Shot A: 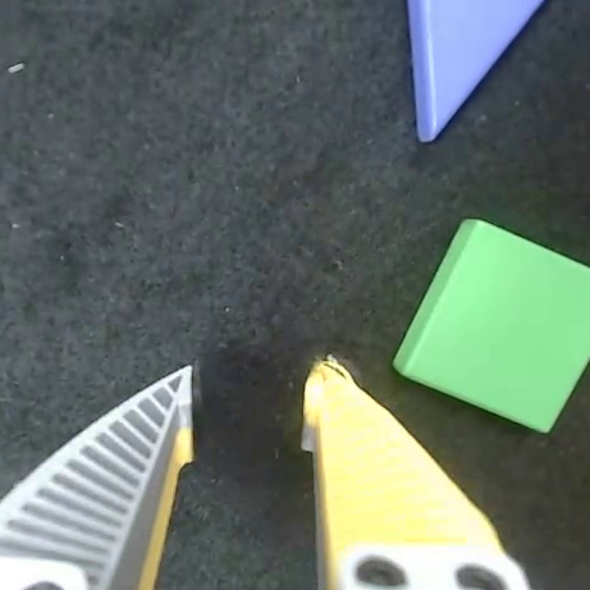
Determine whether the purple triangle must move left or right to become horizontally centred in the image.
left
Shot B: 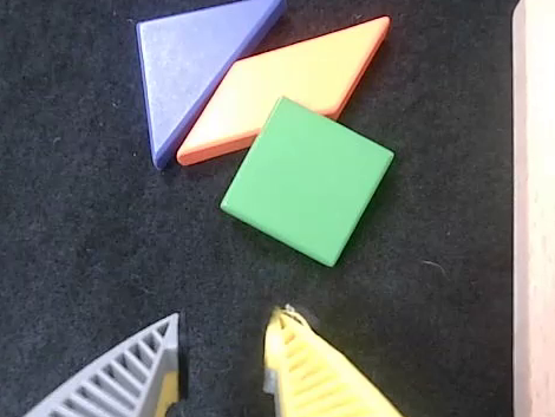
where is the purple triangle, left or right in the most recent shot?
left
